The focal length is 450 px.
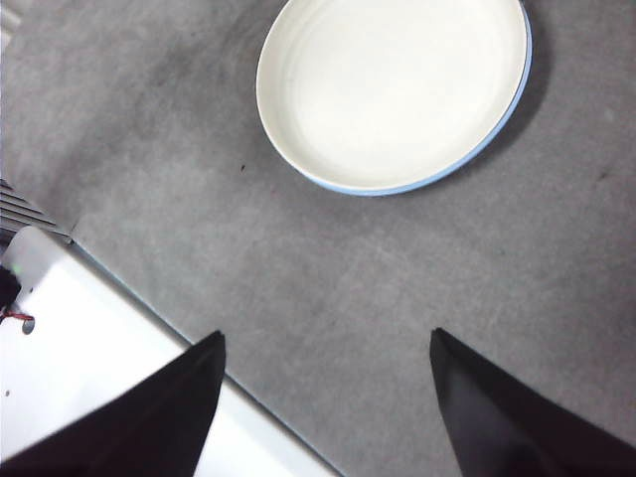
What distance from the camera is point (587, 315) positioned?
26.6 cm

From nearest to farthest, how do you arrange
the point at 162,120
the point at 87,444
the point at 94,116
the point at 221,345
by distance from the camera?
the point at 87,444 → the point at 221,345 → the point at 162,120 → the point at 94,116

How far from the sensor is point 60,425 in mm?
410

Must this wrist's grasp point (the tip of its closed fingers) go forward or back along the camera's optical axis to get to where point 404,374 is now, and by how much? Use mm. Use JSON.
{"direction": "forward", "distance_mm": 178}

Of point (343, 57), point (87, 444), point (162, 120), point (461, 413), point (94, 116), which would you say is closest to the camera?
point (87, 444)

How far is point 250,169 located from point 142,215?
12.5cm

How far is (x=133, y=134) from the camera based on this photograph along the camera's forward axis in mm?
474

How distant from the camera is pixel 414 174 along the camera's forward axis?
320mm

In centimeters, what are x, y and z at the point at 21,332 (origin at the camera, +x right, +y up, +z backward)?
(-31.3, -9.8, -46.2)

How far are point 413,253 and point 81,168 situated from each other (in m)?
0.384

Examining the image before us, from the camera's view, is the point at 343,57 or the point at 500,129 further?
the point at 343,57

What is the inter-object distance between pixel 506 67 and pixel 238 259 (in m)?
0.251

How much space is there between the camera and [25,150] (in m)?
0.548

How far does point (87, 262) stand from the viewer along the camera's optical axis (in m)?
0.459

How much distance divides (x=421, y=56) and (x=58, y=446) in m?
0.348

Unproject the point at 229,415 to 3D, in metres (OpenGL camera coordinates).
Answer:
(-0.074, -0.136, -0.343)

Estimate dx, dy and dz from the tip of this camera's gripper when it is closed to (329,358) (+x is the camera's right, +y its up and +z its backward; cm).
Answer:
(0.2, -5.8, -20.3)

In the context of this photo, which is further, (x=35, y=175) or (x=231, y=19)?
(x=35, y=175)

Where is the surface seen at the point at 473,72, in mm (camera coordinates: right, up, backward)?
(107, 120, -327)

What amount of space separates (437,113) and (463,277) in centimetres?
12.3

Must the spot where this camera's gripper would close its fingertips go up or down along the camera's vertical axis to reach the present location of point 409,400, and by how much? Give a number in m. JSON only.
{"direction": "down", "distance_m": 0.078}

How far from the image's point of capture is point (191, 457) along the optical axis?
0.332ft

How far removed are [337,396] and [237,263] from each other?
0.452 ft

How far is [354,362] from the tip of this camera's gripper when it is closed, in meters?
0.204

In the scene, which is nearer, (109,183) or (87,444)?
(87,444)

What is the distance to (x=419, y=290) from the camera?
310 millimetres

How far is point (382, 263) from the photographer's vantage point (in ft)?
1.073
